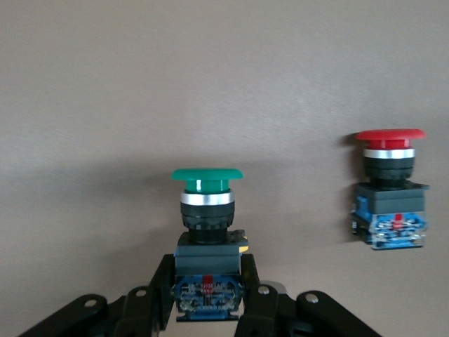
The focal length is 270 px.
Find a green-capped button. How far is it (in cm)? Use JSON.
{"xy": [201, 180], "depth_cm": 13.7}
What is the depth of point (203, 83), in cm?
18.6
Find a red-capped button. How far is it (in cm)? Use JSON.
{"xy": [387, 138], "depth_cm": 16.6}
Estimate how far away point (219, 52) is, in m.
0.184
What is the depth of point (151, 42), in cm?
18.3
